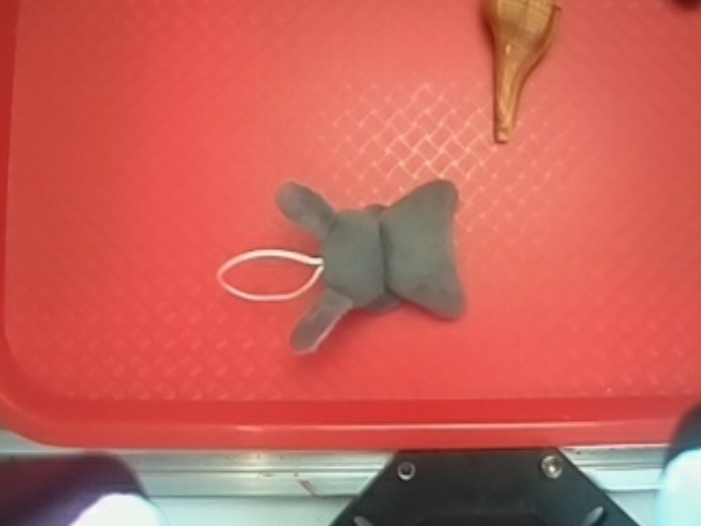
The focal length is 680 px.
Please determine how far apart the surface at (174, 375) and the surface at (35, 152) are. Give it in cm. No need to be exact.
12
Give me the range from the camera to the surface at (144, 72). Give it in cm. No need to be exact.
31
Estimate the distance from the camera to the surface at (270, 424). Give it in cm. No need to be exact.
28
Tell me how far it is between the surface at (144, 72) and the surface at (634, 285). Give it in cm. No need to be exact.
24
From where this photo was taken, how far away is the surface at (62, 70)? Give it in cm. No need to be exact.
31
